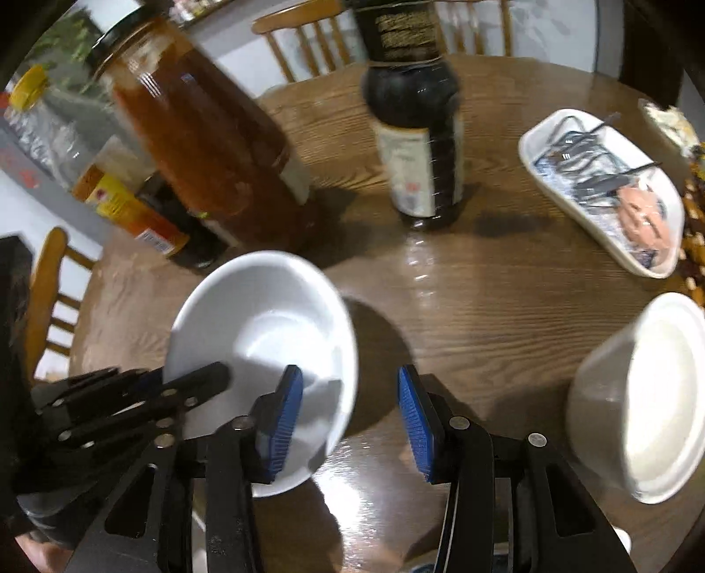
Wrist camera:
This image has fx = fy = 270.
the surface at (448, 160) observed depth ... 10.8 cm
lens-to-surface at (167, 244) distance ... 16.7 cm
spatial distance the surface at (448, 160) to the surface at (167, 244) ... 19.3 cm
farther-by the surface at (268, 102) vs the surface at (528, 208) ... 17.9 cm
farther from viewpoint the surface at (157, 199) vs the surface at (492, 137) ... the surface at (492, 137)
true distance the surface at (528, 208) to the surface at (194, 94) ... 19.8 cm
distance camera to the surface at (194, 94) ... 7.6 cm
